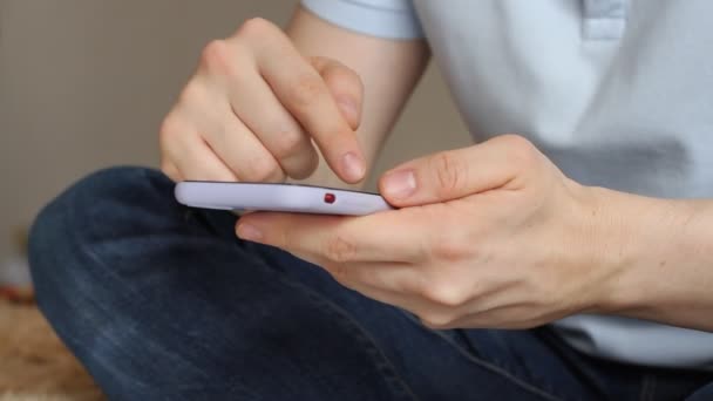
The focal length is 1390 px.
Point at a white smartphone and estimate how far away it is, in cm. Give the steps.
Location: (278, 197)
Edge pixels: (175, 192), (391, 206)
Apparent size = √((391 − 175)² + (206 − 192)²) = 216 px
Physical size ≈ 10.5 cm
Distance = focal length × physical size ÷ apparent size = 1390 × 10.5 ÷ 216 = 67.6 cm
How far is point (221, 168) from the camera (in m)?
0.832
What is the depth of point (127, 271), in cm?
95.9
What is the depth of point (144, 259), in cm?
96.9
